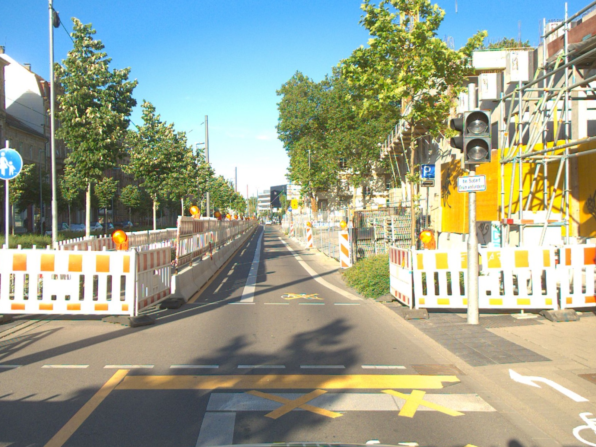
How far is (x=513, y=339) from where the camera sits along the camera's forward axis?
25.7ft

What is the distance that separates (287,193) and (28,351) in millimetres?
61901

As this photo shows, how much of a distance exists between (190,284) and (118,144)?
17.3 feet

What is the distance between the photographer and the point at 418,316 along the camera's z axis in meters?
9.76

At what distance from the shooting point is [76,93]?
1517 centimetres

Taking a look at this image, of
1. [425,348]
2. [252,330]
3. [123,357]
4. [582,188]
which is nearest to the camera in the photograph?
[123,357]

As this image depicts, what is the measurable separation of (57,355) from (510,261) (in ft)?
21.7

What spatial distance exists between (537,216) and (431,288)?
12.5 feet

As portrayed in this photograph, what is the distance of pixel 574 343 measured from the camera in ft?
24.5

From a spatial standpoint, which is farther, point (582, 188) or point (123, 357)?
point (582, 188)

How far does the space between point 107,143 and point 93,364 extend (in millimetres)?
9644

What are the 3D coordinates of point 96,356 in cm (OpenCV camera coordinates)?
(-231, 146, 688)

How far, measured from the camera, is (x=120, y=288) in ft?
44.9

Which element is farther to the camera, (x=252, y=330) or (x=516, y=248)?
(x=516, y=248)

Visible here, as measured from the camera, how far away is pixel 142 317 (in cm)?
908

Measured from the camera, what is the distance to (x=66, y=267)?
892cm

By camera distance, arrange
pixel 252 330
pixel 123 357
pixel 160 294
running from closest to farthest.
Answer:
pixel 123 357, pixel 252 330, pixel 160 294

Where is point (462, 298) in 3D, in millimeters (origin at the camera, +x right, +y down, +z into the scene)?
(2659, 1159, 9763)

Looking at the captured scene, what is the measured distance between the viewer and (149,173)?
82.9 ft

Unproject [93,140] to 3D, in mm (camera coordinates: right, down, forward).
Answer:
(-5168, -1999, 15101)

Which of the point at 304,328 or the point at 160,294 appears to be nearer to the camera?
the point at 304,328

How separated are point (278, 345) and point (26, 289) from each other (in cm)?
596

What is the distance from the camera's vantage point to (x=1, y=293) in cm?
1124
